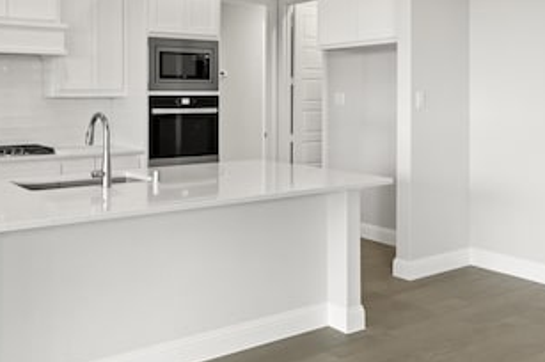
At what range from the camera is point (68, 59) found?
480cm

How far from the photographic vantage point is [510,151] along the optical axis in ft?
16.0

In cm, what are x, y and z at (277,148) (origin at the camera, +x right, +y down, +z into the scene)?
(4, -35, 666)

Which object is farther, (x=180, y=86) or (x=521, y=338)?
(x=180, y=86)

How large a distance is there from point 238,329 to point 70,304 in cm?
95

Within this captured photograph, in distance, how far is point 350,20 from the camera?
509cm

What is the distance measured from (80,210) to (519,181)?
351cm

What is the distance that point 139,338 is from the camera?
2936 mm

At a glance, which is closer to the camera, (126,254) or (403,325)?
(126,254)

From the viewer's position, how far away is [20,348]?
256 centimetres

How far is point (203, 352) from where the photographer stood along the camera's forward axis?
3.15m

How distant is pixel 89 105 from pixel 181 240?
2631 millimetres

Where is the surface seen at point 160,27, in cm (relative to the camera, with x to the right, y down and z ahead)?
(-92, -126, 497)

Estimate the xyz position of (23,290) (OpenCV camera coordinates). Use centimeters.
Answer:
(-103, 46, 254)

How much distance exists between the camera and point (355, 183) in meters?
3.36

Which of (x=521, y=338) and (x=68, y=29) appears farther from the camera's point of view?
(x=68, y=29)

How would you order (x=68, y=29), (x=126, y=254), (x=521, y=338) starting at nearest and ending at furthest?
(x=126, y=254) → (x=521, y=338) → (x=68, y=29)

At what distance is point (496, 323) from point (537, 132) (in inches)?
59.0

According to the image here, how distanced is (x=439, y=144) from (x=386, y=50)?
1.16m

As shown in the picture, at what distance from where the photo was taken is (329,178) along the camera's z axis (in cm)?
339

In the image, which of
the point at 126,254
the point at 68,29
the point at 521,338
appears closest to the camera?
the point at 126,254

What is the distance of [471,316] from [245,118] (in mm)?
3224

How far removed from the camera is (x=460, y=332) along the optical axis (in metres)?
3.76
